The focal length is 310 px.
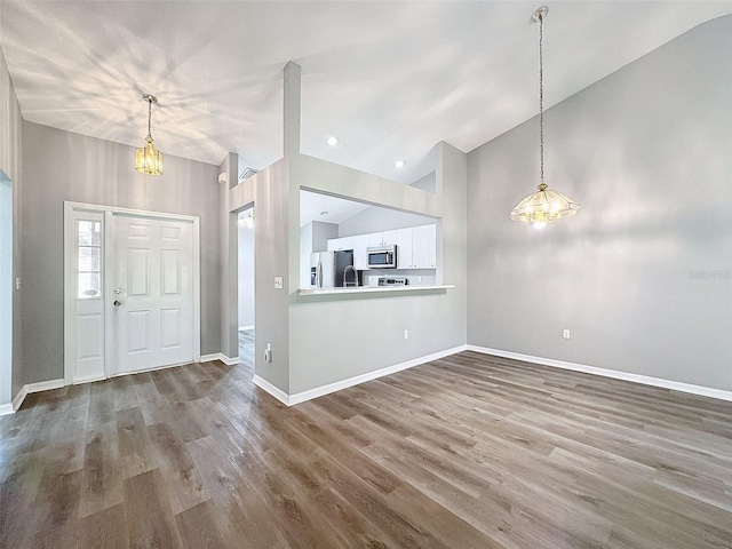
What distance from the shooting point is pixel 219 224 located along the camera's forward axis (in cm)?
469

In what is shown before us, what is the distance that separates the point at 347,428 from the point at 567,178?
14.3 ft

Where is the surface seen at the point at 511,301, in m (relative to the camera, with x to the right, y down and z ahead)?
(2.32, 0.43, 4.86)

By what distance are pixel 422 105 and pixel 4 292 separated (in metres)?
4.81

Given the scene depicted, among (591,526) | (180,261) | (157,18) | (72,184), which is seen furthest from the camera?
(180,261)

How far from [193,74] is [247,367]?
11.4 ft

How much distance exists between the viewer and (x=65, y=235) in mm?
3539

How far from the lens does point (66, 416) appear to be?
9.16ft

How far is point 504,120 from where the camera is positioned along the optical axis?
461 cm

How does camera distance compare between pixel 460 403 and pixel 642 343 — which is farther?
pixel 642 343

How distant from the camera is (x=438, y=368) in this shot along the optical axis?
4.31 metres

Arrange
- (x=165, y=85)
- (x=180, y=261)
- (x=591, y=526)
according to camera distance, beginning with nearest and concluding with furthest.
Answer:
(x=591, y=526), (x=165, y=85), (x=180, y=261)

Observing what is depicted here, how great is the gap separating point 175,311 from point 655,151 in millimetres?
6539

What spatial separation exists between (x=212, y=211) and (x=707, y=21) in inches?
253

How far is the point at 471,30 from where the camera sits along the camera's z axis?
2973 millimetres

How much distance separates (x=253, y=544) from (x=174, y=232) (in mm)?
4076

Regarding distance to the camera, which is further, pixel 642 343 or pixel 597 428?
pixel 642 343

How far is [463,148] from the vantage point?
17.0 ft

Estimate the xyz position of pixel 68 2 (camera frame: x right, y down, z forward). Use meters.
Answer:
(-2.04, -1.86, 2.09)

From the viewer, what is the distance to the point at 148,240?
415cm

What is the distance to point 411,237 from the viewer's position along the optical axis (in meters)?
5.61

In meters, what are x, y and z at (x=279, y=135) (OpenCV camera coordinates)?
(-1.11, -1.79, 3.94)

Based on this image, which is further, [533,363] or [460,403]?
[533,363]
